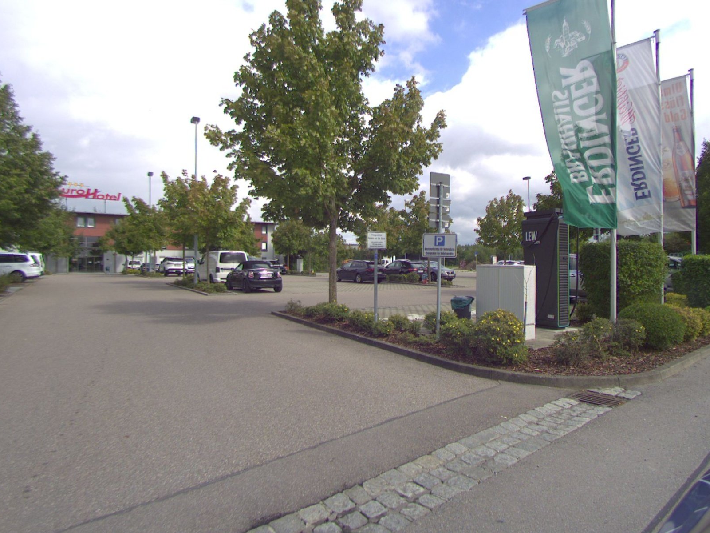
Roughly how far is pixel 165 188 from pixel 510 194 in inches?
1129

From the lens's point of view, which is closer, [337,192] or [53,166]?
[337,192]

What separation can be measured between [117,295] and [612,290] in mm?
16649

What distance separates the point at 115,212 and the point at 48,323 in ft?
208

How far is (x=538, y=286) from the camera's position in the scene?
29.7 feet

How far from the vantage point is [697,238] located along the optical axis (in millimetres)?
14809

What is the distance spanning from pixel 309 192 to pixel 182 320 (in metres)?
4.23

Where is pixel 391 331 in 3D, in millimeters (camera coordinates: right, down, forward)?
(648, 1119, 7919)

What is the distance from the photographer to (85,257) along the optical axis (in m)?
65.1

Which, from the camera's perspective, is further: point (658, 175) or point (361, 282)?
point (361, 282)

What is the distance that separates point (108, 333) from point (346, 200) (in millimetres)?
5782

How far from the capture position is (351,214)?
10712 millimetres

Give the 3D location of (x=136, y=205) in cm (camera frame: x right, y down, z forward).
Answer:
(-1664, -443, 3360)

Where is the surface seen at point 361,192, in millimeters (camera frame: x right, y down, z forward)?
(169, -1784, 10970)

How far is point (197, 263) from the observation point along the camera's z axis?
863 inches

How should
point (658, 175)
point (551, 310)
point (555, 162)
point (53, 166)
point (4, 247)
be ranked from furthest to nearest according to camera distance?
point (4, 247)
point (53, 166)
point (658, 175)
point (551, 310)
point (555, 162)

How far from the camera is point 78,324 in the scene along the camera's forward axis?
962 cm

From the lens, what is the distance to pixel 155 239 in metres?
33.9

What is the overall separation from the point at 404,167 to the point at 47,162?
50.7ft

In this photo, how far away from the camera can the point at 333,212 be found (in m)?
10.0

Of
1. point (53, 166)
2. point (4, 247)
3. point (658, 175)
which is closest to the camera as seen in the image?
point (658, 175)

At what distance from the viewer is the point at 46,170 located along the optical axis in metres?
17.6

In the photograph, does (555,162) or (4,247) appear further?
(4,247)
